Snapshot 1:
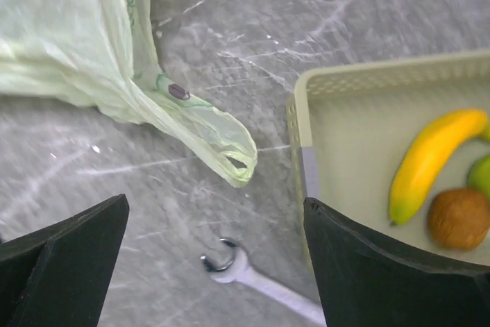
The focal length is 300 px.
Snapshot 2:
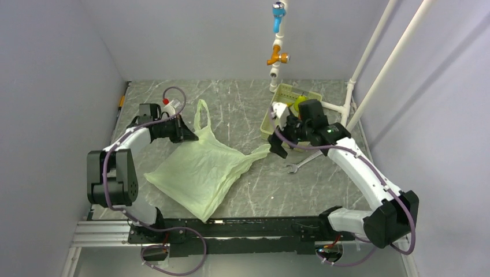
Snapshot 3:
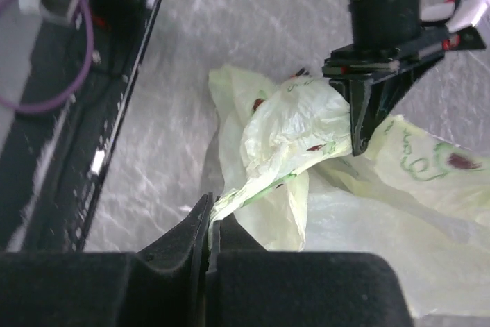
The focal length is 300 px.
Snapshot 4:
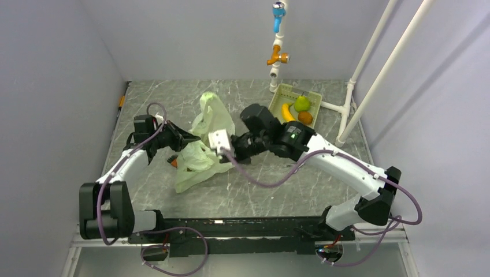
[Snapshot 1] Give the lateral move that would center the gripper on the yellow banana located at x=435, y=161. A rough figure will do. Right by 225 mm.
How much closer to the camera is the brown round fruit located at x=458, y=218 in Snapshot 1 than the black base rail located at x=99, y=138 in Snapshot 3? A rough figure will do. 87 mm.
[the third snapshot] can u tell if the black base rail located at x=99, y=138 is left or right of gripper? Left.
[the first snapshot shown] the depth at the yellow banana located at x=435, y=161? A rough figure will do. 311 mm.
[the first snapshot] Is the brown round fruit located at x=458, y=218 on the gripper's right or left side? Right.
